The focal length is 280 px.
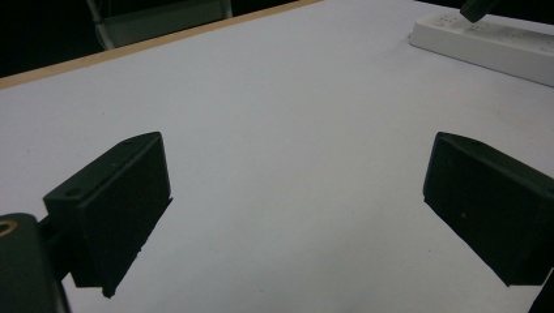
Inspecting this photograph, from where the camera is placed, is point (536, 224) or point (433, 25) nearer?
point (536, 224)

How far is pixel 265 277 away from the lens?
0.536 ft

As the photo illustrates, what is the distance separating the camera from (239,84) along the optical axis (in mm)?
344

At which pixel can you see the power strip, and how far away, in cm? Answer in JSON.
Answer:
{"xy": [482, 42], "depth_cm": 33.8}

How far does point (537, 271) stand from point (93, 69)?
476 mm

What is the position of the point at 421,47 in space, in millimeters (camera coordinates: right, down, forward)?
(206, -154, 397)

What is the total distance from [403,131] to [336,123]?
0.062 metres

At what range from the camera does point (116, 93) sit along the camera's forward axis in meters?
0.339

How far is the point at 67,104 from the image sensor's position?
0.322 metres

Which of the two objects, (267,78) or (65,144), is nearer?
(65,144)

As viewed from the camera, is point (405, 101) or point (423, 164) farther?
point (405, 101)

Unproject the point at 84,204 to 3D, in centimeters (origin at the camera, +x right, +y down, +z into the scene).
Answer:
(-4.0, 1.0, 5.9)

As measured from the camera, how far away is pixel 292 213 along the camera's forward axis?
198mm

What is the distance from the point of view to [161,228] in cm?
19.2

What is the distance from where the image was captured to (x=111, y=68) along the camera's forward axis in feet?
1.284

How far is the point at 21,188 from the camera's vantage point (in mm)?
225

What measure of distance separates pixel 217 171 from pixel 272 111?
98 mm

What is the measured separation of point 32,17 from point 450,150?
5.157 ft
